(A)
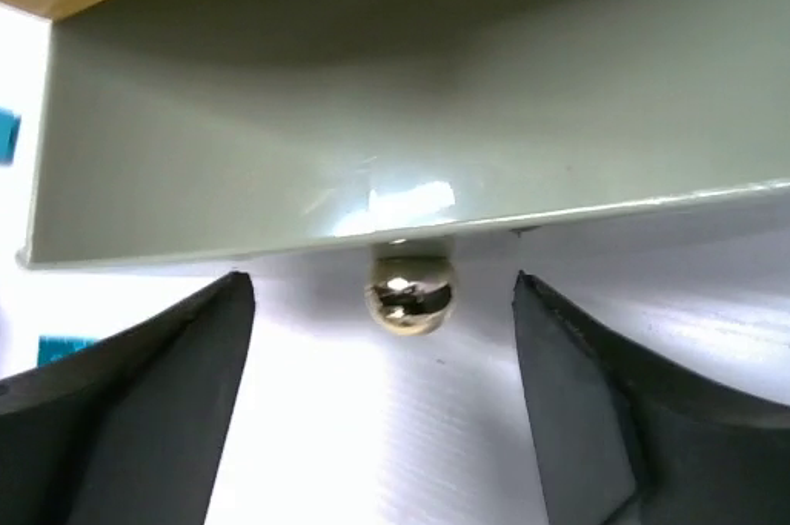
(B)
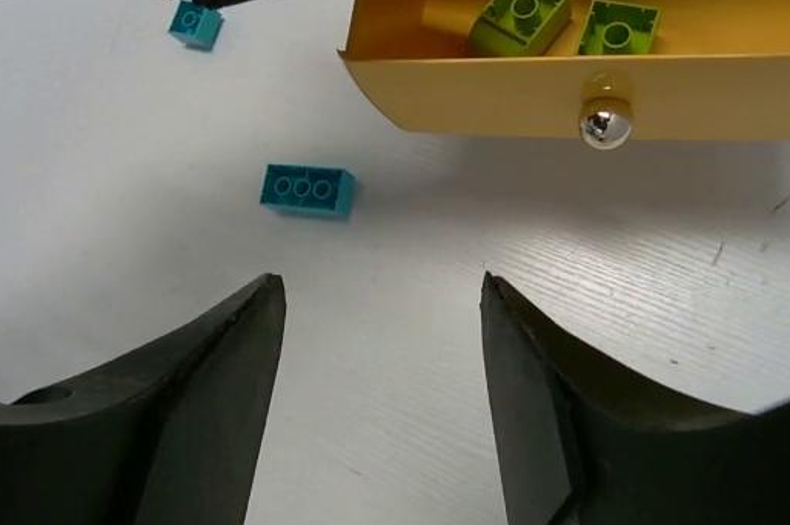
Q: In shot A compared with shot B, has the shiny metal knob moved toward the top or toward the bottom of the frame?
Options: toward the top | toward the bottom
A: toward the bottom
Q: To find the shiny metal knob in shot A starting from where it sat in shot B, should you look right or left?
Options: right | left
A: left
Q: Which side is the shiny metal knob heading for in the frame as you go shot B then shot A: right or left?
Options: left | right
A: left
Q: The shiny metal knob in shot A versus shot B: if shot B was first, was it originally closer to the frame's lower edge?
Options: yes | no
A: no
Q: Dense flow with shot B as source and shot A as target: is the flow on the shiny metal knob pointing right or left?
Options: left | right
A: left
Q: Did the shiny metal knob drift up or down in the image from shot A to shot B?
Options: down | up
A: up
